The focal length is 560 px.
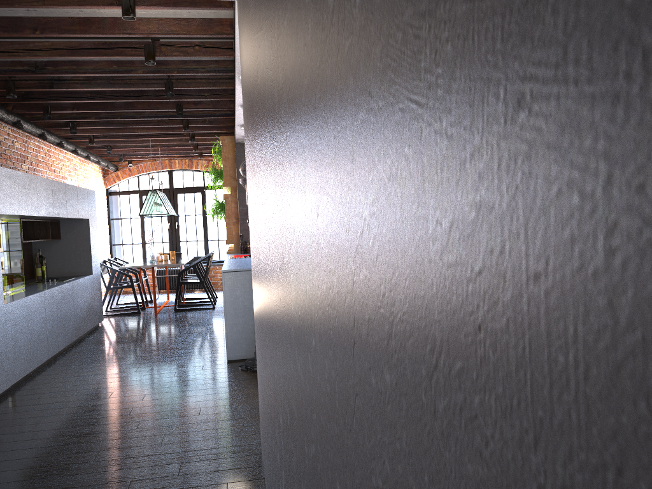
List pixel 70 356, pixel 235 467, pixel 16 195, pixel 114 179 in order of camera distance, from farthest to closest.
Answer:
1. pixel 114 179
2. pixel 70 356
3. pixel 16 195
4. pixel 235 467

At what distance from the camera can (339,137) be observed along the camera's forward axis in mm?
391

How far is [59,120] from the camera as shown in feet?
22.3

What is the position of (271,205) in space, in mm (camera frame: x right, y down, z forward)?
(-109, -86, 1134)

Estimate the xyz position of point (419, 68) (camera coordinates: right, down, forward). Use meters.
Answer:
(0.04, -0.07, 0.22)

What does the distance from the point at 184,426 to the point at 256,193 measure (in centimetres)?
220

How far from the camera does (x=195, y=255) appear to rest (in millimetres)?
47560

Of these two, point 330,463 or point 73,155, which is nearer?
point 330,463

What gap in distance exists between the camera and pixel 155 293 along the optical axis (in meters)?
8.25

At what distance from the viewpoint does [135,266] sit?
8.04m

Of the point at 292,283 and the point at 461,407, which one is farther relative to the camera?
the point at 292,283

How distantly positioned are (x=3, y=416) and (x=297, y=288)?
4009mm

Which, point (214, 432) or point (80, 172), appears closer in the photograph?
point (214, 432)

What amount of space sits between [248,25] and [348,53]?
1.51 metres

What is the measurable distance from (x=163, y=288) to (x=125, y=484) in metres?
8.72

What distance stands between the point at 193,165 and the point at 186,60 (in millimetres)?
6237

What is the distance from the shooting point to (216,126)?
8095 millimetres

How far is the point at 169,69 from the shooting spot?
5.00 meters

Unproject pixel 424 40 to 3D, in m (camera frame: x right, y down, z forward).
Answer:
(0.04, -0.08, 0.21)

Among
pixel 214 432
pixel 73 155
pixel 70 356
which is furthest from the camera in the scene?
pixel 73 155

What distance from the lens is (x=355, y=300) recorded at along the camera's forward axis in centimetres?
37

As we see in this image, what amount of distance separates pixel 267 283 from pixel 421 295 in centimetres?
127

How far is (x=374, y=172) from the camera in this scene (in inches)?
11.7
